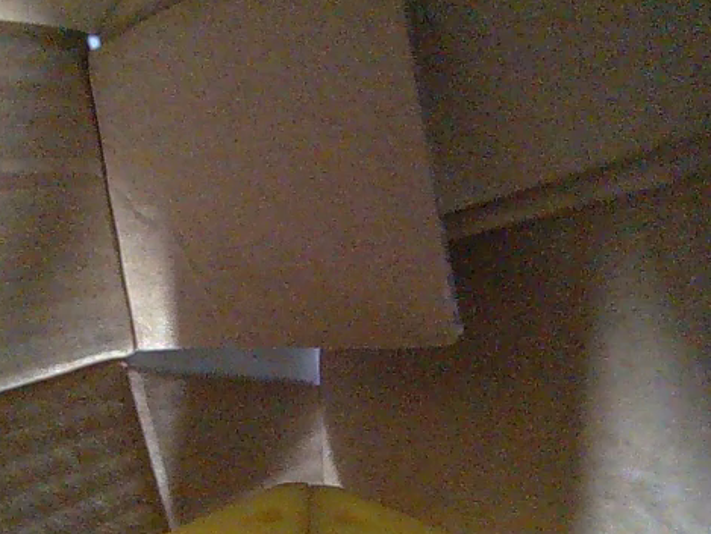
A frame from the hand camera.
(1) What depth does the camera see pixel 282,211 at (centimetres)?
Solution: 7.4 centimetres
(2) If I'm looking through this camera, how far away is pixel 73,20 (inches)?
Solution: 3.2 inches
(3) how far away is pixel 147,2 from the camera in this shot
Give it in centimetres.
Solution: 7.8 centimetres
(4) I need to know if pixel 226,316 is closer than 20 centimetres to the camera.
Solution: yep
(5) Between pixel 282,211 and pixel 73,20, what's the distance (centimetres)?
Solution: 4.1 centimetres
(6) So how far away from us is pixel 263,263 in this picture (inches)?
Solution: 3.0 inches
